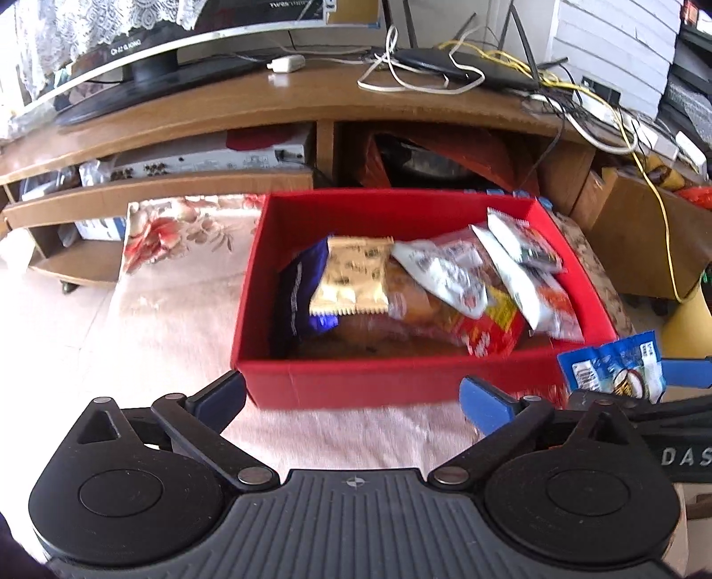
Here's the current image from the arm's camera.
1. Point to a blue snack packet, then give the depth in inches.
(614, 370), 6 inches
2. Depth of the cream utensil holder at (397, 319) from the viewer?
Cream utensil holder not found.
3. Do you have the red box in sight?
Yep.
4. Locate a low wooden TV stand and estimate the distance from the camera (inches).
(285, 103), 12 inches
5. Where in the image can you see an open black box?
Not in view.
